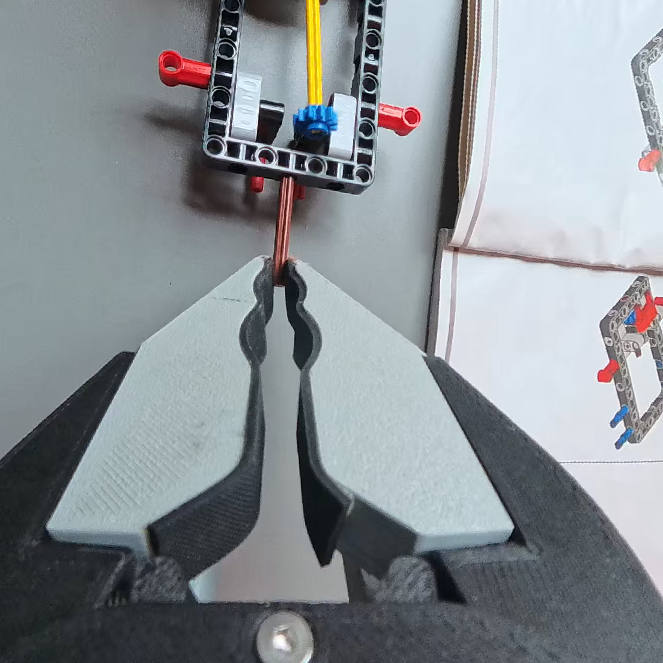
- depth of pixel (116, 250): 15.9 centimeters.
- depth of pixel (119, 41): 15.1 centimeters.
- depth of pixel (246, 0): 16.3 centimeters.
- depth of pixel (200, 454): 7.4 centimeters.
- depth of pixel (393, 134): 18.6 centimeters.
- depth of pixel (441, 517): 6.9 centimeters.
